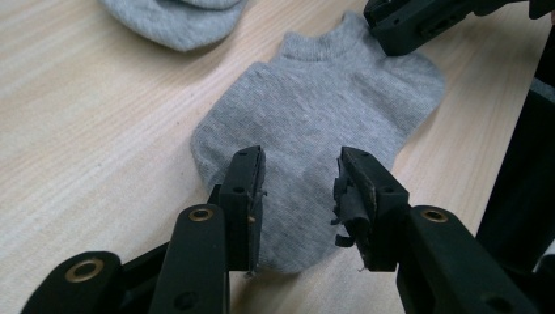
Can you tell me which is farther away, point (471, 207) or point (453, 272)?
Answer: Point (471, 207).
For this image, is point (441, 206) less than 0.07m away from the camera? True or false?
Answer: False.
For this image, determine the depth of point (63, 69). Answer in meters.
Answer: 0.121m.
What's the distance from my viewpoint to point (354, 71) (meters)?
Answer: 0.144m.
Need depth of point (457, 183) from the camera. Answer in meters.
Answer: 0.137m.
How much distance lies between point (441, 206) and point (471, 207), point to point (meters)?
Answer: 0.017m.
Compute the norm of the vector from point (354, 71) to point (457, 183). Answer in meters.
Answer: 0.075m.
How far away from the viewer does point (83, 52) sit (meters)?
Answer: 0.127m.
